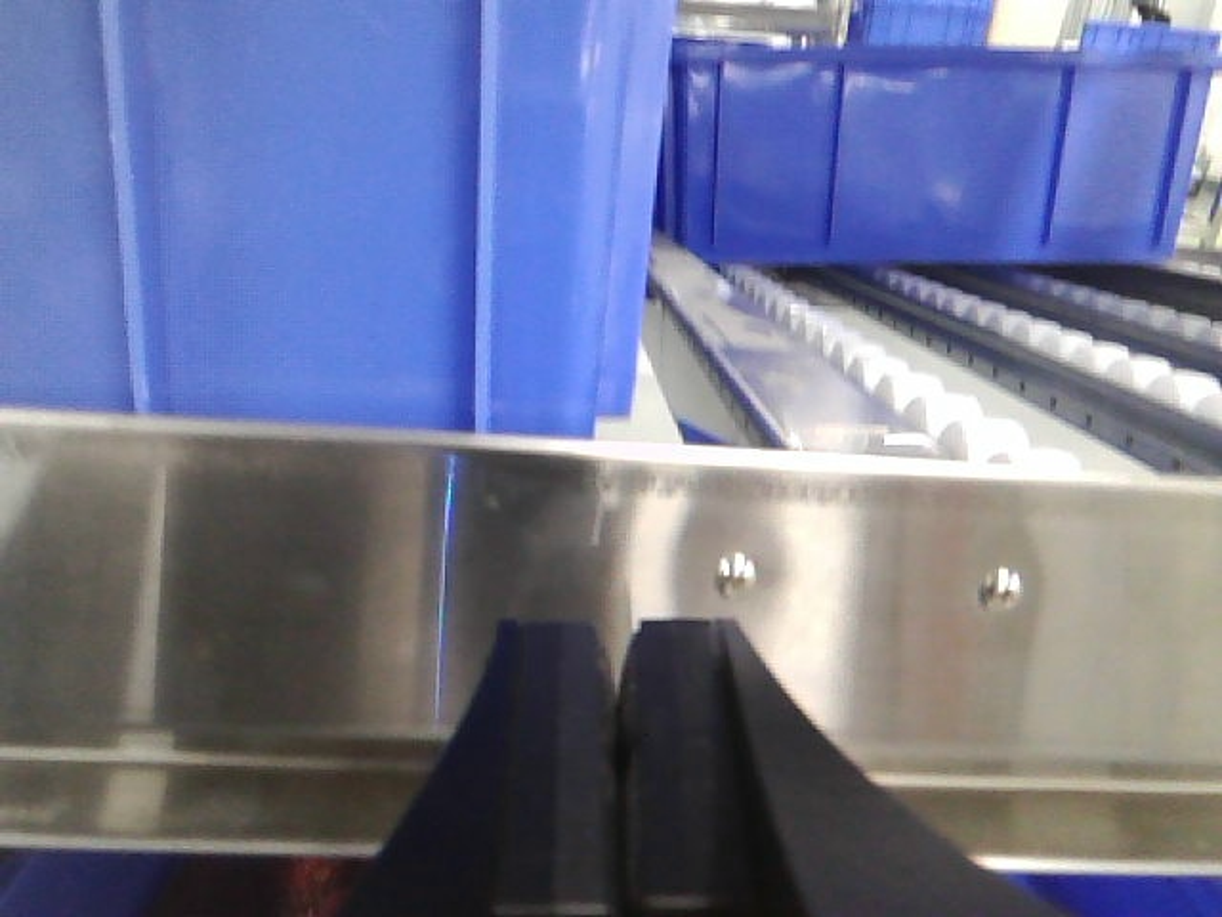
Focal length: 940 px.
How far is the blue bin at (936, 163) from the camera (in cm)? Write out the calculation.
Actual size ≈ 16.9 cm
Endpoints: (934, 261), (940, 47)
Size in the image = √((940 - 934)² + (261 - 47)²) = 214 px
Depth = focal length · actual size / size in the image = 940 · 16.9 / 214 = 74.2 cm
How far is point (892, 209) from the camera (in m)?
0.790
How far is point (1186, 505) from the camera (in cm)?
21.3
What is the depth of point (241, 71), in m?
0.192
